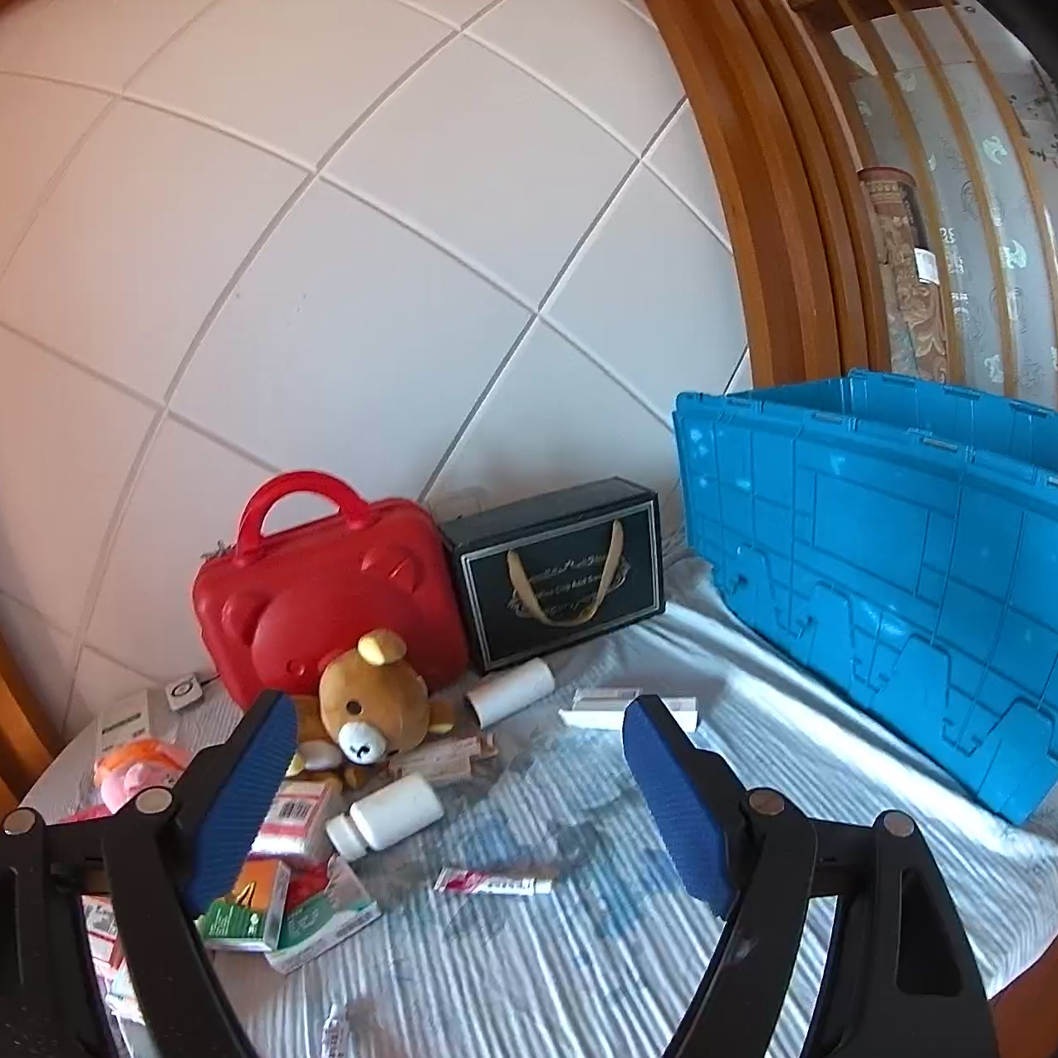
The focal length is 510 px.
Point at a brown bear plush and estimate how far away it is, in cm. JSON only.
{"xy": [372, 710], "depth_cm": 46.1}
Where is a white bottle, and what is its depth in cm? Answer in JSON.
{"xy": [390, 815], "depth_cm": 40.8}
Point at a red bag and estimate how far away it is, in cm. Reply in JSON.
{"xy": [284, 601], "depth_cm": 51.3}
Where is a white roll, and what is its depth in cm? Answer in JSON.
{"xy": [524, 683], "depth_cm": 55.7}
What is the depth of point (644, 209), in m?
0.723
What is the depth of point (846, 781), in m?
0.335
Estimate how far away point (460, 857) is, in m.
0.399
